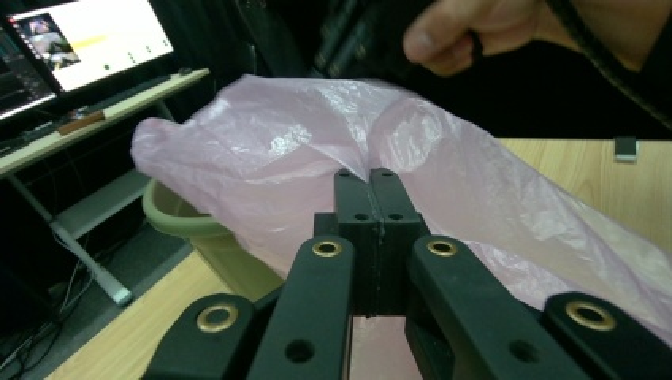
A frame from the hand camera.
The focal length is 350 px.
Operator: The surface at (145,84) — depth, in centimeters?
Robot: 173.5 centimeters
Operator: Do you have the pale green bin in sight?
Robot: yes
Operator: Now determine: the surface at (650,203) or the lit monitor at (87,40), which is farther from the camera?
Robot: the lit monitor at (87,40)
